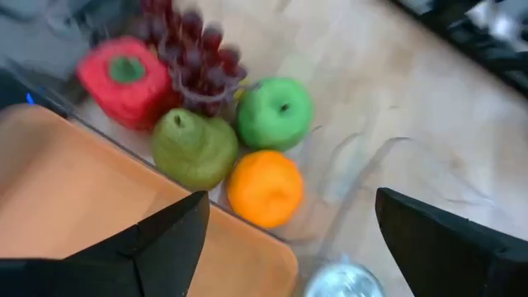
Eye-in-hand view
Find the true width of the pear. Report lengths in inches. Tell me briefly. Answer: About 2.8 in across.
If I drew a straight line from the pear seen at [195, 150] to the orange seen at [264, 189], how long would it be? Report lengths in inches. Tell me briefly. Answer: Roughly 2.5 in in a straight line.
